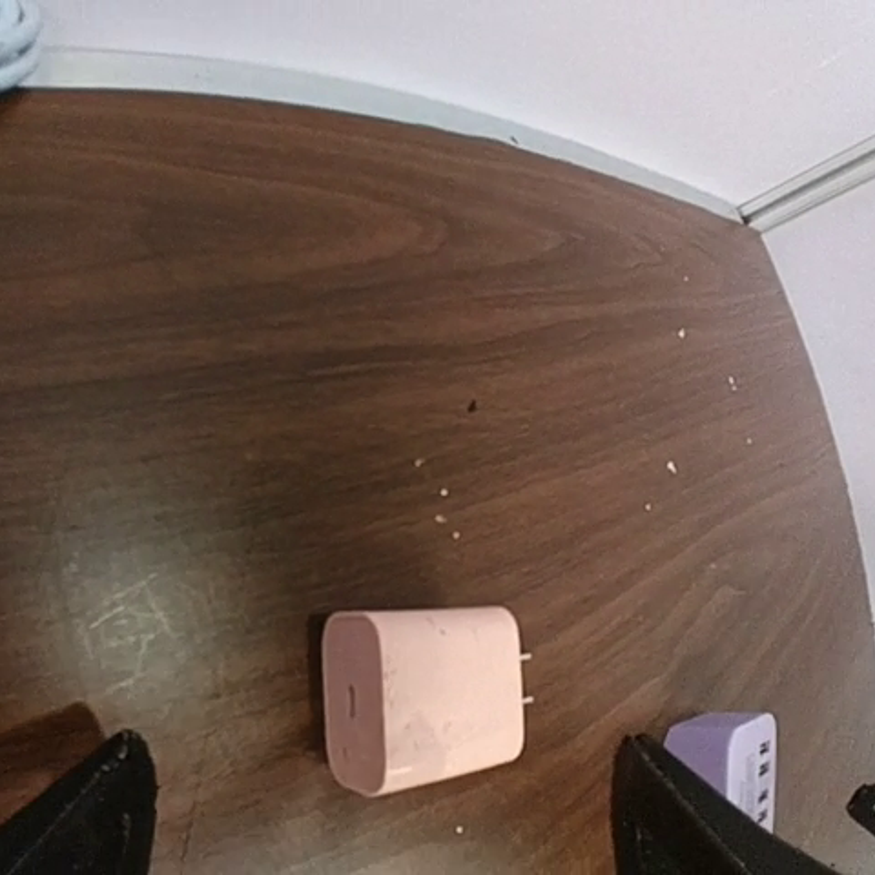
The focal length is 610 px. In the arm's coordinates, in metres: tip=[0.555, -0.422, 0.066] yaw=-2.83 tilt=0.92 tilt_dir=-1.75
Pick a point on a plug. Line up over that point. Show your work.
Plug: at (425, 697)
Where the gripper would land: (270, 741)
Gap right in the image ≈ 0.025 m
Gap up in the image ≈ 0.012 m
Image right, in the arm's axes = (cos(yaw), sin(yaw)) = (cos(-2.83), sin(-2.83)) = (-0.952, -0.307)
Image up, in the arm's axes = (-sin(yaw), cos(yaw)) = (0.307, -0.952)
Move = gap right · image right + gap up · image up = 0.025 · (-0.952, -0.307) + 0.012 · (0.307, -0.952) = (-0.020, -0.019) m
Target = tip + move = (0.555, -0.422) + (-0.020, -0.019) = (0.535, -0.441) m
Length of the move = √((-0.020)² + (-0.019)²) = 0.028 m
Lined up to begin with (within 0.02 m)? 0.028 ≥ 0.02, so no
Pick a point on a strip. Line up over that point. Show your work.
Strip: at (726, 757)
Where the gripper would land: (270, 741)
Gap right in the image ≈ 0.168 m
Gap up in the image ≈ -0.024 m
Image right, in the arm's axes = (cos(yaw), sin(yaw)) = (cos(-2.83), sin(-2.83)) = (-0.952, -0.307)
Image up, in the arm's axes = (-sin(yaw), cos(yaw)) = (0.307, -0.952)
Move = gap right · image right + gap up · image up = 0.168 · (-0.952, -0.307) + (-0.024) · (0.307, -0.952) = (-0.167, -0.029) m
Target = tip + move = (0.555, -0.422) + (-0.167, -0.029) = (0.388, -0.451) m
Length of the move = √((-0.167)² + (-0.029)²) = 0.169 m
Lined up to begin with (within 0.02 m)? 0.169 ≥ 0.02, so no
